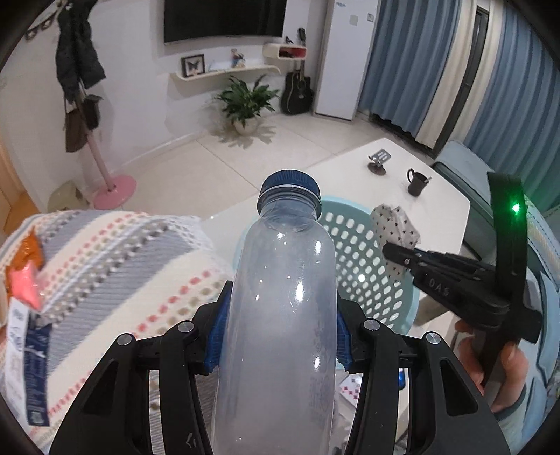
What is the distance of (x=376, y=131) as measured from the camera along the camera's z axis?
213.8cm

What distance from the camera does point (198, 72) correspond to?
1.228 m

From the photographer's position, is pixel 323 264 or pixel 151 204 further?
pixel 151 204

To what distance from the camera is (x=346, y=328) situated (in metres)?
0.081

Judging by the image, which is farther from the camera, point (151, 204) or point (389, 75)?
point (389, 75)

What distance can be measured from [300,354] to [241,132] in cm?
186.4

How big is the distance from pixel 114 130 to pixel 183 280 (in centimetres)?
162.5

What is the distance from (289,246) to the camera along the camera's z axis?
0.319 ft

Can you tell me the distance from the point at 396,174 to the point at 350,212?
2.382ft

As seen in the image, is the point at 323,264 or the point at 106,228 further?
the point at 106,228

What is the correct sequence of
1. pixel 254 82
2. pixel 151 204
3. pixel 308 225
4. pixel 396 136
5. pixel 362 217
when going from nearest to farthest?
pixel 308 225
pixel 362 217
pixel 151 204
pixel 254 82
pixel 396 136

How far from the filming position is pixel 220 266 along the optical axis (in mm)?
197

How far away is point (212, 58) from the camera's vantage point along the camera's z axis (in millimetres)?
1222

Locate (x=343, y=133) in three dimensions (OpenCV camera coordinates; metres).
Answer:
(0.646, -0.998, 1.960)

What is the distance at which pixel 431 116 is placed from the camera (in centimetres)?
159.8

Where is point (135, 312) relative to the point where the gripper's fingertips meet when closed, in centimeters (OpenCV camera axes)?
(-12.0, 3.2, 1.1)

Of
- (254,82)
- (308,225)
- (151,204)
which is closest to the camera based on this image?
(308,225)

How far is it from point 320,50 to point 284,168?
1646mm

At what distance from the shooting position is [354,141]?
6.133 ft

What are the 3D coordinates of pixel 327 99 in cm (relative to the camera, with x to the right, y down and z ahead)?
(51.3, -143.5, 198.9)

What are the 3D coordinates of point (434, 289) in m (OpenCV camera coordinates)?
(0.103, 0.039, 0.113)

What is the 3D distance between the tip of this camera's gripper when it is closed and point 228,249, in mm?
430

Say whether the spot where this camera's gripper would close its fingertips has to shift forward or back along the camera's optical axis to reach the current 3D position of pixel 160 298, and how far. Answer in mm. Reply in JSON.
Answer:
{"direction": "forward", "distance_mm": 23}

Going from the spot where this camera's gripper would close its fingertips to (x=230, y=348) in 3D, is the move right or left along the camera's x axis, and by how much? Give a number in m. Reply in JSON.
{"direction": "left", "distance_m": 0.019}

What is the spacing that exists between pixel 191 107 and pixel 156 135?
35.7cm

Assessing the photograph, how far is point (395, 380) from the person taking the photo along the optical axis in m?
0.047

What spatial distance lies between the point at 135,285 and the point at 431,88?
2566mm
